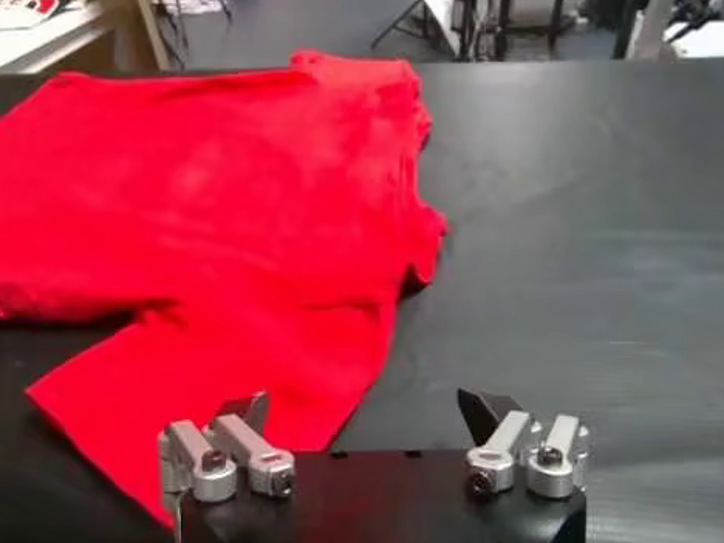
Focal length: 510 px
Is the sleeve at x=237, y=384 less than 50 cm away from where the picture was taken? Yes or no?
yes

Need to know how much deeper the spot at x=679, y=99 is than the spot at x=607, y=401. Tell me briefly.
In this image, the spot at x=679, y=99 is behind the spot at x=607, y=401 by roughly 25.7 cm.

What distance separates the spot at x=418, y=172 from the camera? Tell me briefly.
The spot at x=418, y=172 appears at a camera distance of 43.4 cm.

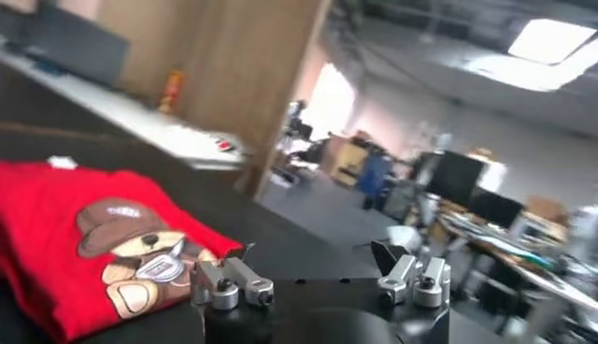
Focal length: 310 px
Is the spot at x=221, y=21 less than 310 cm away from where the picture was taken? Yes or no?
yes

What distance separates the spot at x=219, y=61 from the camera? Tell me briefly.
The spot at x=219, y=61 appears at a camera distance of 160.2 cm.

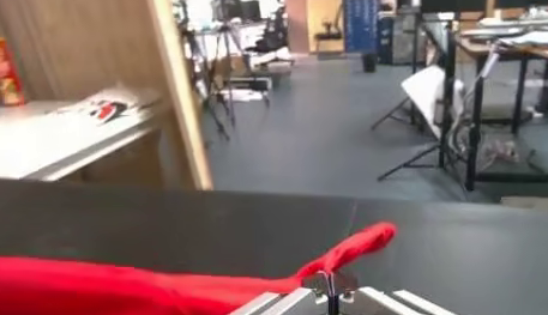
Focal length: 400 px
Is the spot at x=2, y=108 less than 200 cm away from where the picture was taken? Yes or no?
yes

What distance separates the spot at x=529, y=149 from the camera? Tell me briefly.
The spot at x=529, y=149 appears at a camera distance of 250.1 cm.

